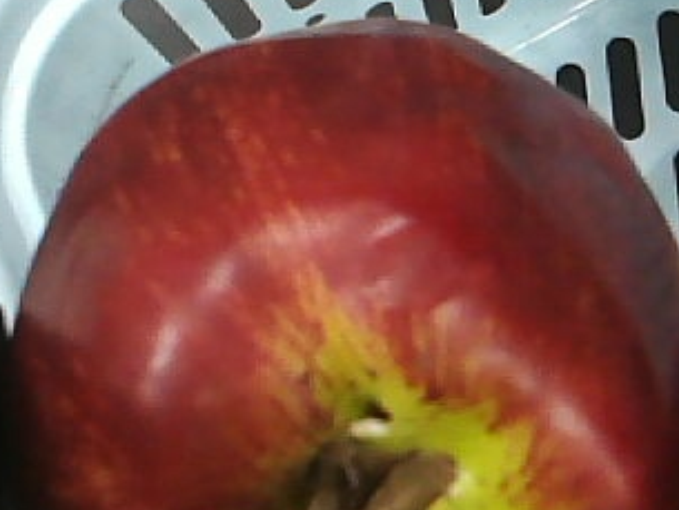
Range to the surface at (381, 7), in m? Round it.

0.28 m

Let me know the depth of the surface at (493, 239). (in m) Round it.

0.10 m

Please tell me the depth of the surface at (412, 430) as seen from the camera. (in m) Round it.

0.10 m

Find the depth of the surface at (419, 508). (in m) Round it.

0.10 m

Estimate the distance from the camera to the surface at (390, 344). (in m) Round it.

0.10 m

